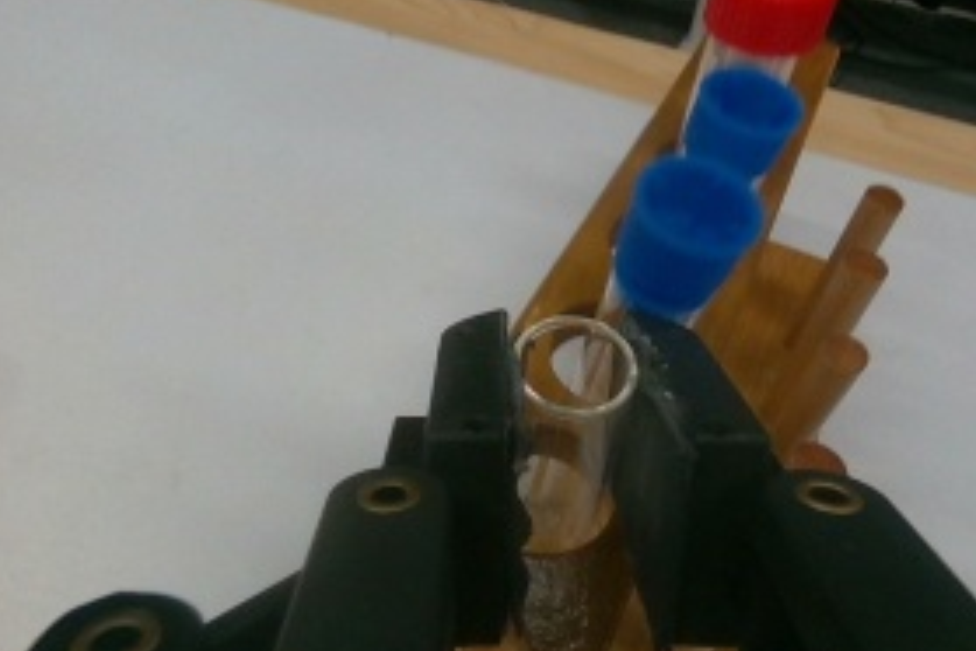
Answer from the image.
right or left: to end up in the horizontal centre of the frame, which way does the blue cap at [694, 225] move? -> left
To reach the wooden test tube rack at [774, 327], which is stationary, would the blue cap at [694, 225] move closer to the camera or farther from the camera? -> farther
To get the wooden test tube rack at [774, 327] to the horizontal middle of the wrist-camera image, which way does it need to be moved sideways? -> left
The gripper's maximum opening is 0.022 meters. Is the blue cap at [694, 225] narrow enough to go between the fingers? Answer yes or no. -> Yes.
